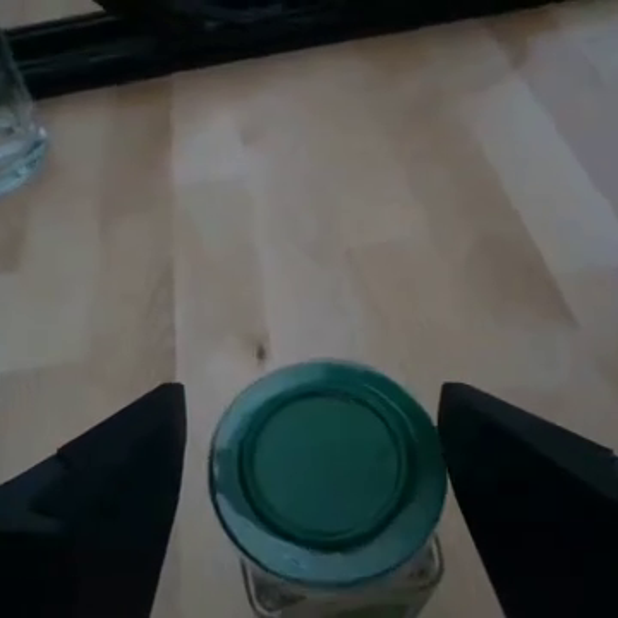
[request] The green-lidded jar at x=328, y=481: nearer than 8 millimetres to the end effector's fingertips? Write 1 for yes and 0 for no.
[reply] 0
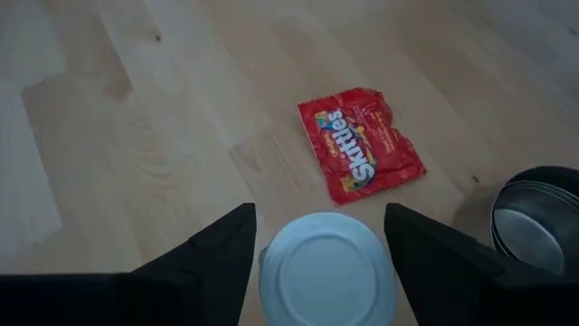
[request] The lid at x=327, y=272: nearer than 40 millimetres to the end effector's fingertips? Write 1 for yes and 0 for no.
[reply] 1
